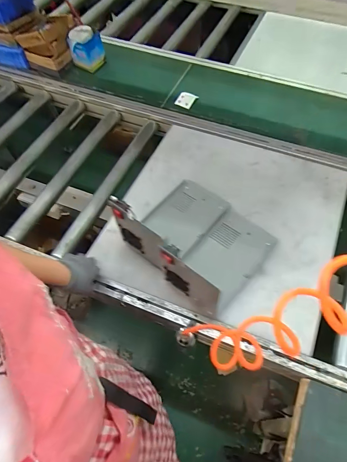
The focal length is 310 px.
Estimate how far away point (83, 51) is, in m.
1.083
